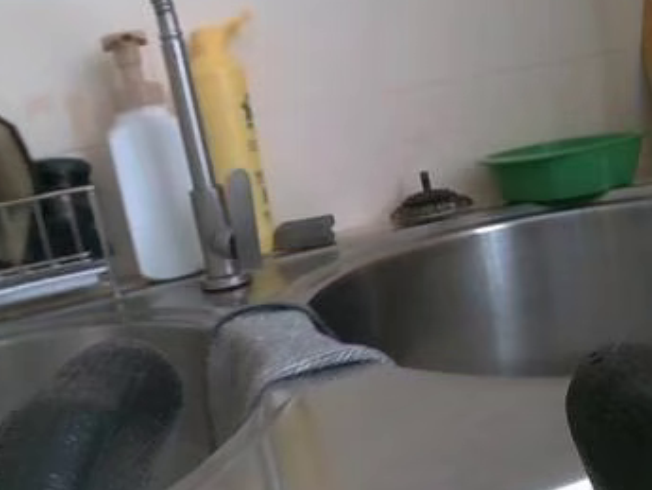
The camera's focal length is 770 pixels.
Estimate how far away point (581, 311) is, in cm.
61.5
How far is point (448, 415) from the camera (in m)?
0.263
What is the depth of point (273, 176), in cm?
66.5
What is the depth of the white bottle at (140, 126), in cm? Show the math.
Actual size ≈ 18.7 cm
Edge pixels: (119, 35), (177, 278)
Apparent size = sqrt((177 - 119)^2 + (278 - 35)^2) = 250 px
Depth = focal length * actual size / apparent size = 770 * 18.7 / 250 = 57.6 cm
